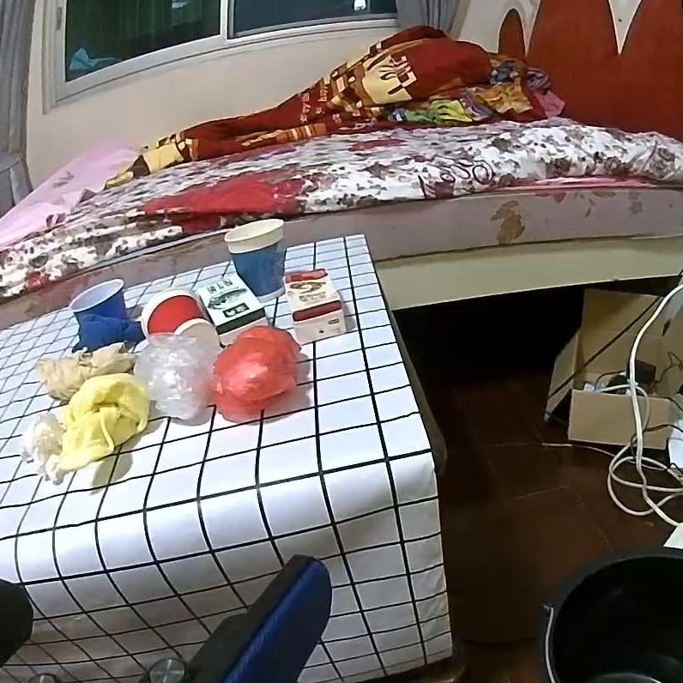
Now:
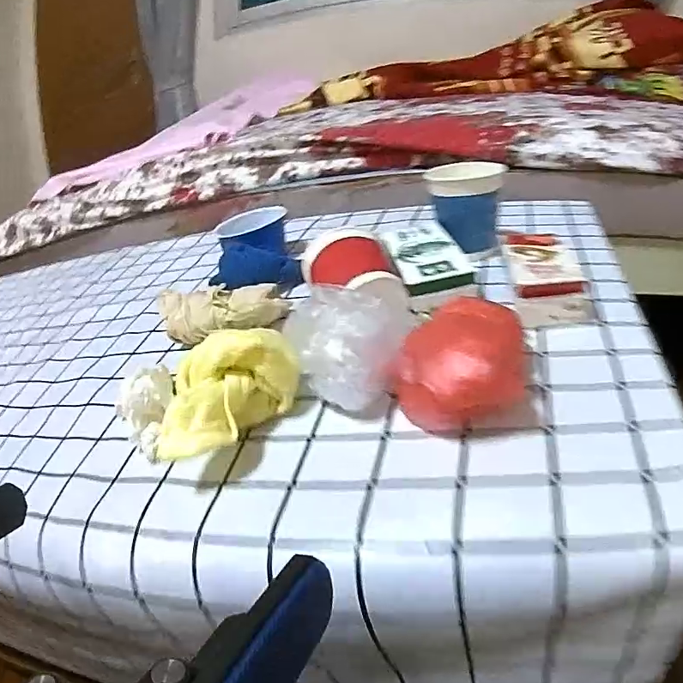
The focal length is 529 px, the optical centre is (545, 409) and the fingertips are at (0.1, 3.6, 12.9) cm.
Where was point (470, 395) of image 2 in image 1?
[256, 390]
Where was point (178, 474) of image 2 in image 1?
[76, 486]
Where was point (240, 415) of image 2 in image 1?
[113, 434]
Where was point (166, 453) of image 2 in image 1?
[67, 467]
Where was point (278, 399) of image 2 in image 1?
[137, 421]
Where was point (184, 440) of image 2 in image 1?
[78, 456]
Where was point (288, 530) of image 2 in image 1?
[154, 501]
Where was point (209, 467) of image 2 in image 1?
[97, 476]
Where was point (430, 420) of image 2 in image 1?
[237, 415]
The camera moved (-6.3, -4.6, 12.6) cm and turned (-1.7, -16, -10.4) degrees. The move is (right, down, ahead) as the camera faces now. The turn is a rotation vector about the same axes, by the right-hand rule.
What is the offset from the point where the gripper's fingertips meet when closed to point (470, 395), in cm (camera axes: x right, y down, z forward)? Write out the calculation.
In image 1: (256, 390)
Lens distortion: too large to triangulate
Depth by eye ≈ 26.2 cm
Right of the camera = (x − centre x) × depth / focal length = (470 − 545) × 26.2 / 529 = -3.7 cm
Down from the camera = (y − centre y) × depth / focal length = (395 − 409) × 26.2 / 529 = -0.7 cm
Offset = (right, down, depth) − fingertips = (-3.7, -0.7, 26.2) − (0.1, 3.6, 12.9) = (-3.8, -4.3, 13.3) cm
Would closing now pinch that exact spot? no
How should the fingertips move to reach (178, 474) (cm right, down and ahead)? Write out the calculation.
In image 1: (76, 486)
Lens distortion: too large to triangulate
Depth by eye ≈ 25.3 cm
Right of the camera ≈ -21.4 cm
Down from the camera ≈ 3.8 cm
Offset = (right, down, depth) − fingertips = (-21.4, 3.8, 25.3) − (0.1, 3.6, 12.9) = (-21.5, 0.2, 12.4) cm
Would closing now pinch that exact spot? no
